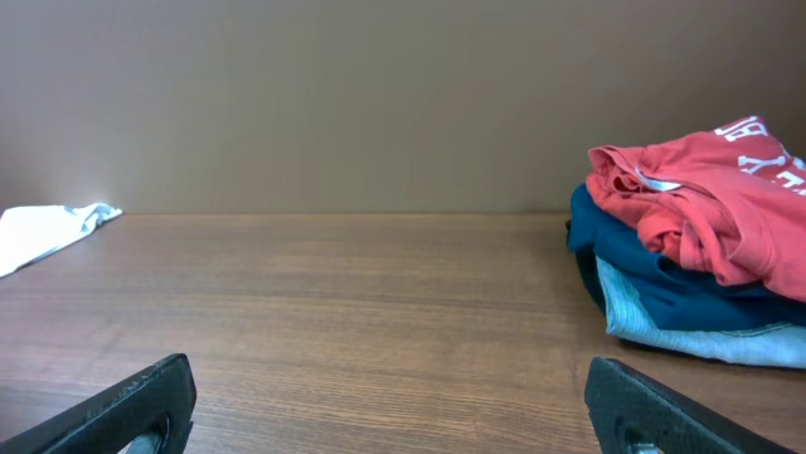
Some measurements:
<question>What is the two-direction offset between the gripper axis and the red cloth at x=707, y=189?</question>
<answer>right: 25.5 cm / down: 4.2 cm</answer>
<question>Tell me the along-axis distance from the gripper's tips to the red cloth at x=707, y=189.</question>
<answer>approximately 24.9 cm</answer>
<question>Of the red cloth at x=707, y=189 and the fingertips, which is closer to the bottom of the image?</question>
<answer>the fingertips</answer>
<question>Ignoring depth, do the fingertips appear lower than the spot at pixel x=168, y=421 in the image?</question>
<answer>no</answer>
